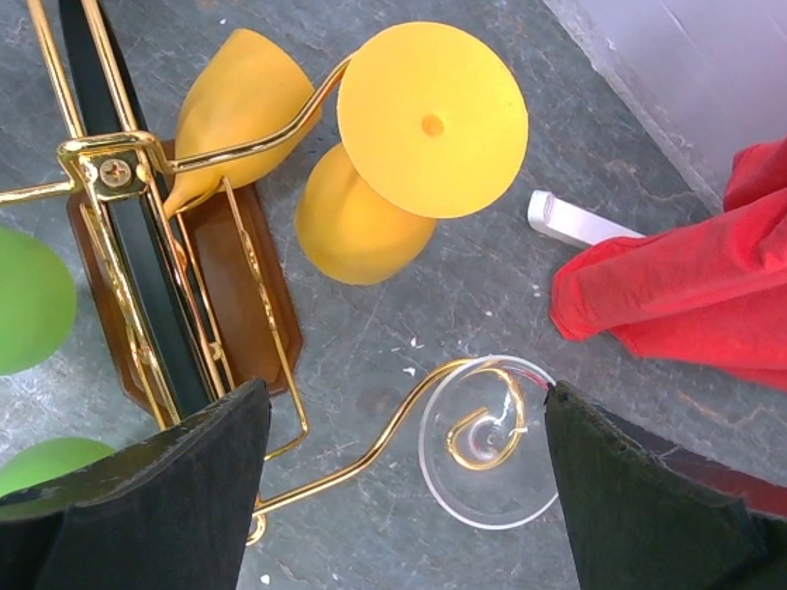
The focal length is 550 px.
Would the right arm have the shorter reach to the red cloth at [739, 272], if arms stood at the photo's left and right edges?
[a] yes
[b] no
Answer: [a]
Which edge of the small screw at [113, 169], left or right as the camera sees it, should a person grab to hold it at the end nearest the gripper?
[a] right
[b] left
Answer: [a]
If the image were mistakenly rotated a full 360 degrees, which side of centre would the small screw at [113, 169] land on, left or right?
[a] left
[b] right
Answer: [a]
